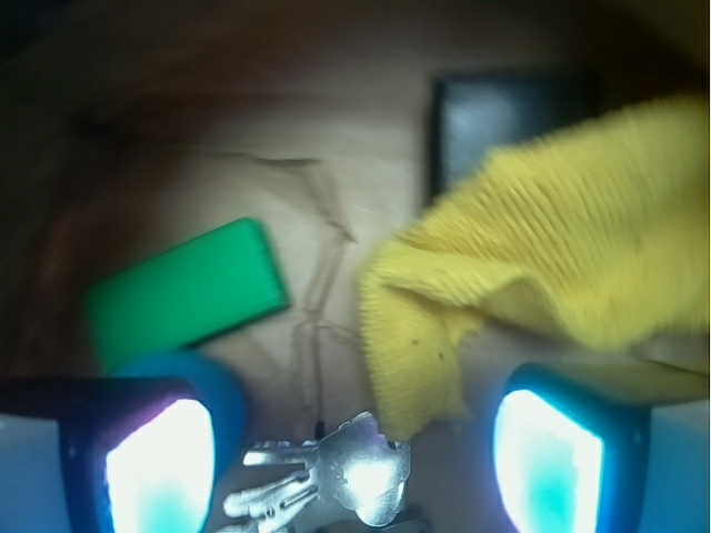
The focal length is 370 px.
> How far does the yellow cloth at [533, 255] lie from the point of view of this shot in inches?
I'd estimate 3.5 inches.
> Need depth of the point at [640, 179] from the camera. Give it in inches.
That's 3.3 inches.
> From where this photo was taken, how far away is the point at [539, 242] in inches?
The point at [539, 242] sits about 3.5 inches away.
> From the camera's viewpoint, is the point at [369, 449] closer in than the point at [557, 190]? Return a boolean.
False
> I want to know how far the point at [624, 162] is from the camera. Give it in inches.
It's roughly 3.3 inches from the lens.
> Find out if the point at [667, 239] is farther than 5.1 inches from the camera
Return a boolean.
False
